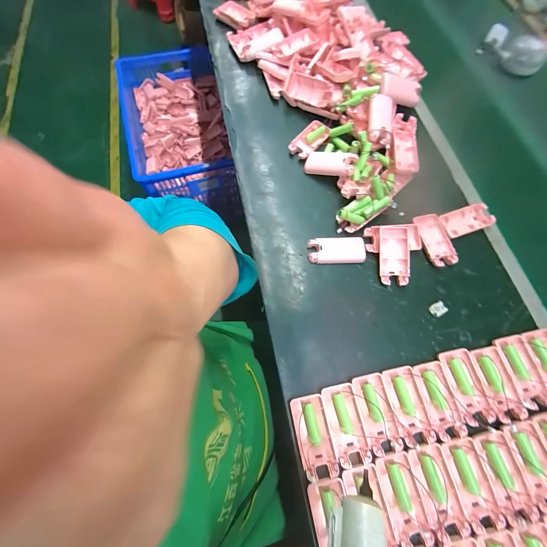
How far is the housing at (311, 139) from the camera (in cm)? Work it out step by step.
Endpoints: (291, 154), (322, 123)
True size ≈ 8.8 cm
Size in pixels = √((322 - 291)² + (154 - 123)²) = 44 px
Focal length ≈ 250 px
Depth = focal length · true size / size in pixels = 250 · 8.8 / 44 = 50.0 cm
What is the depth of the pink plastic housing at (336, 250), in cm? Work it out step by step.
Endpoints: (308, 254), (366, 253)
True size ≈ 9.8 cm
Size in pixels = √((366 - 308)² + (254 - 253)²) = 58 px
Depth = focal length · true size / size in pixels = 250 · 9.8 / 58 = 42.2 cm
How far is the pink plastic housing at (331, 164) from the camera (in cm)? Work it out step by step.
Endpoints: (304, 163), (353, 166)
True size ≈ 9.0 cm
Size in pixels = √((353 - 304)² + (166 - 163)²) = 49 px
Depth = focal length · true size / size in pixels = 250 · 9.0 / 49 = 45.9 cm
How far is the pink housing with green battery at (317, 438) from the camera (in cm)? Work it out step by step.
Endpoints: (309, 395), (330, 478)
True size ≈ 11.3 cm
Size in pixels = √((330 - 309)² + (478 - 395)²) = 86 px
Depth = focal length · true size / size in pixels = 250 · 11.3 / 86 = 32.8 cm
